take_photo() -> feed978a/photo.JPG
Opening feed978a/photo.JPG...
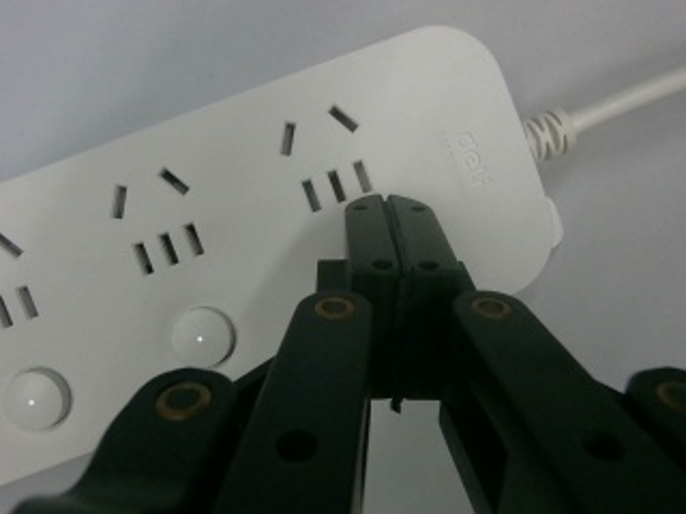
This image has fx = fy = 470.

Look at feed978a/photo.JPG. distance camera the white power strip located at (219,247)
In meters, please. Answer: Roughly 0.110 m.
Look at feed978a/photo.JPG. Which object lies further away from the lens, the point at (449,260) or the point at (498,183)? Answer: The point at (498,183).
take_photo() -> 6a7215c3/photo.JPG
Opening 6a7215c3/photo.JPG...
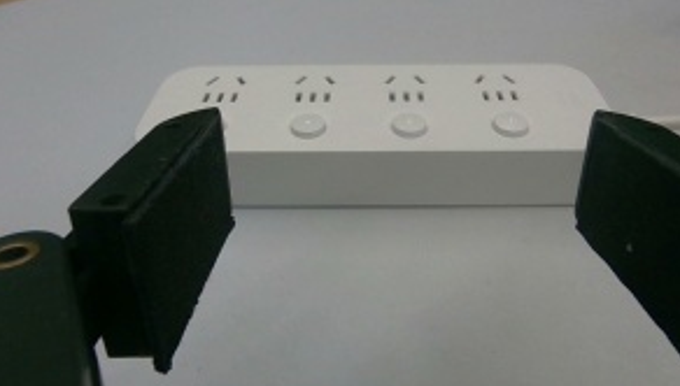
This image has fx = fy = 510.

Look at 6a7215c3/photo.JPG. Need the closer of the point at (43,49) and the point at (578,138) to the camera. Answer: The point at (578,138).
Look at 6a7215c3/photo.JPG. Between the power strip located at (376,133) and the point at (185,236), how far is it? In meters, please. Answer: Roughly 0.131 m.
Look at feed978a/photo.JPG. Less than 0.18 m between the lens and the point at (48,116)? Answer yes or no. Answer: Yes.
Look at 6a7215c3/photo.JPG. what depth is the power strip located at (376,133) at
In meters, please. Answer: Roughly 0.208 m.
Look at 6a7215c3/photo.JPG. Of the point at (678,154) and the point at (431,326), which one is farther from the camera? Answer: The point at (431,326).
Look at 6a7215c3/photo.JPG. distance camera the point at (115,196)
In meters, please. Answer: Roughly 0.076 m.
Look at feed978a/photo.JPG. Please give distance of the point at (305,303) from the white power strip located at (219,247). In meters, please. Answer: Roughly 0.043 m.
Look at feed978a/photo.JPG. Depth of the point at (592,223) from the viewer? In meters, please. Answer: Roughly 0.141 m.
